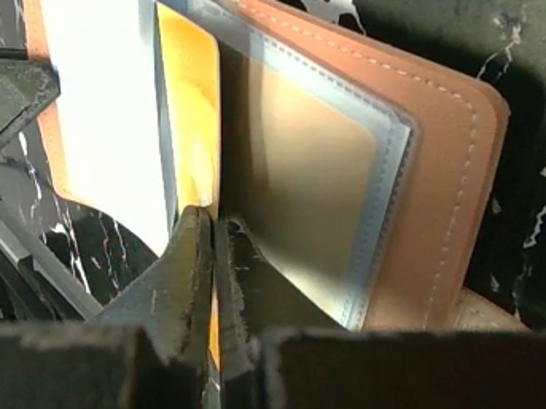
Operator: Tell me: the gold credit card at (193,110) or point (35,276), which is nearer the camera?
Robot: gold credit card at (193,110)
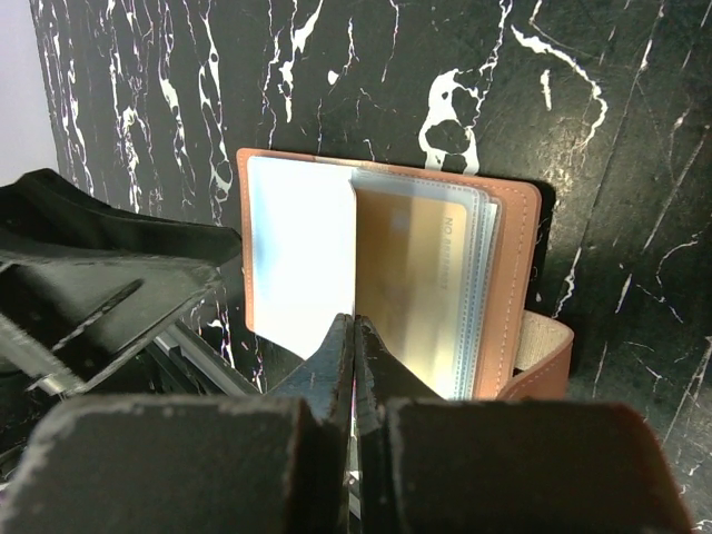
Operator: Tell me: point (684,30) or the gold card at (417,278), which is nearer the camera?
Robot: point (684,30)
